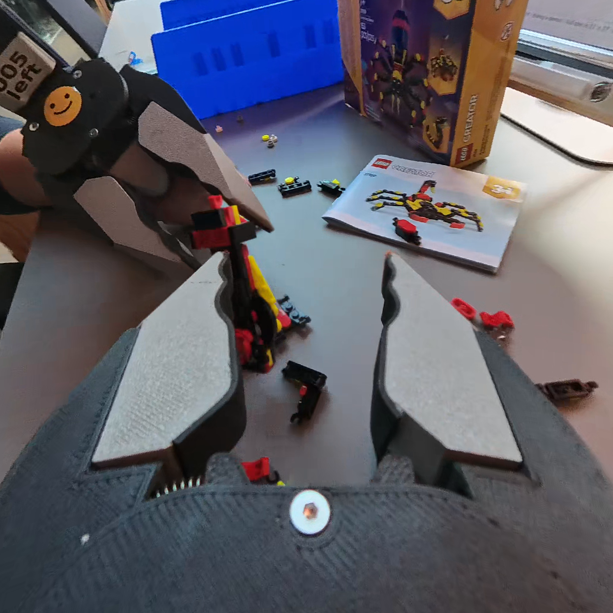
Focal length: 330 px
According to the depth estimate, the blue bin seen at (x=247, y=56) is 388 millimeters from the camera.
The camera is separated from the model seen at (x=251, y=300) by 159 millimeters.
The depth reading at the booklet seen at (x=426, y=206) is 261 millimeters.
